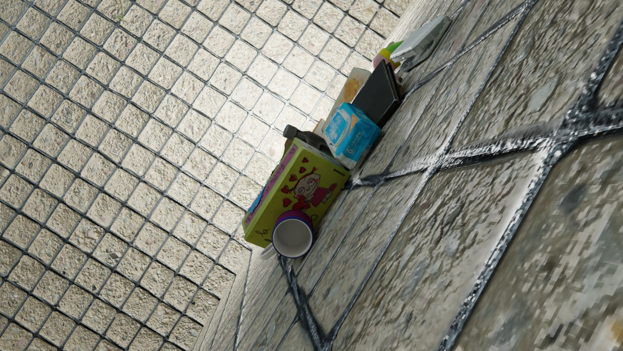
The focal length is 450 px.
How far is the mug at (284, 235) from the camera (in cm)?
83.0
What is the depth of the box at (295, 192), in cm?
89.9
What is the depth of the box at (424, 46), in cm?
93.8
